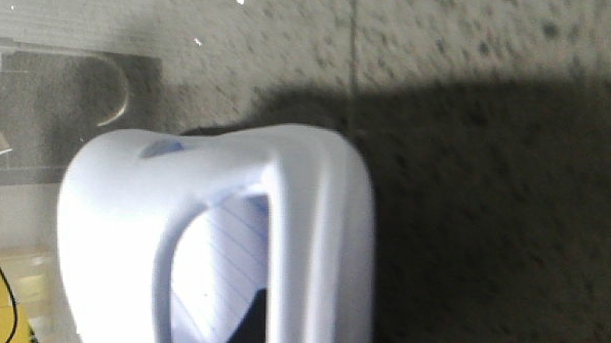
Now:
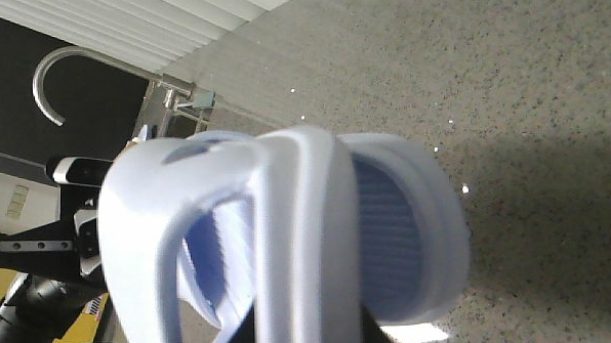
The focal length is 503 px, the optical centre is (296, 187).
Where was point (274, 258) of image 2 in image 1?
moved
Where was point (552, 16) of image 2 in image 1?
out of view
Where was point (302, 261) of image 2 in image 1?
moved
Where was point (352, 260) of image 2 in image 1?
moved
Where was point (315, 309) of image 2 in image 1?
moved
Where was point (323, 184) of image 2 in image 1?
moved
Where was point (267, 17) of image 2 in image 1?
out of view
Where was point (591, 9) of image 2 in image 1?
out of view
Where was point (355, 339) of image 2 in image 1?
on the gripper
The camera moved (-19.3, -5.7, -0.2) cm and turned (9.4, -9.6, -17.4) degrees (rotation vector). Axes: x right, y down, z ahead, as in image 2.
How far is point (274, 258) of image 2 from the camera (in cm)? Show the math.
Match in image 1: it moved, so can't triangulate
Depth ≈ 8.6 cm
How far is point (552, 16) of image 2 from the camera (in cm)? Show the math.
Match in image 1: out of view, so can't triangulate
Depth ≈ 38.8 cm
